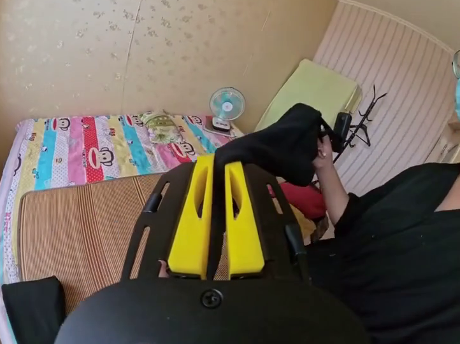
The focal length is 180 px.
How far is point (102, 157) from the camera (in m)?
1.131
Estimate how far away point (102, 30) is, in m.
0.999
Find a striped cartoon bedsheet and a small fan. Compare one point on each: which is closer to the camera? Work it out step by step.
Striped cartoon bedsheet: pixel (125, 137), depth ≈ 137.5 cm
Small fan: pixel (227, 105), depth ≈ 187.6 cm
Comparison: 137.5 < 187.6
Closer: striped cartoon bedsheet
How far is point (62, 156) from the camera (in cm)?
98.4
